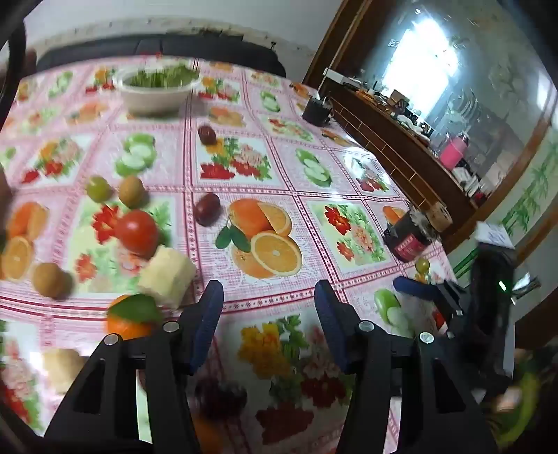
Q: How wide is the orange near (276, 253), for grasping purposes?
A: Roughly 2.0 inches
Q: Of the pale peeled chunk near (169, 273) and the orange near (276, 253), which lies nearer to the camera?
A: The pale peeled chunk
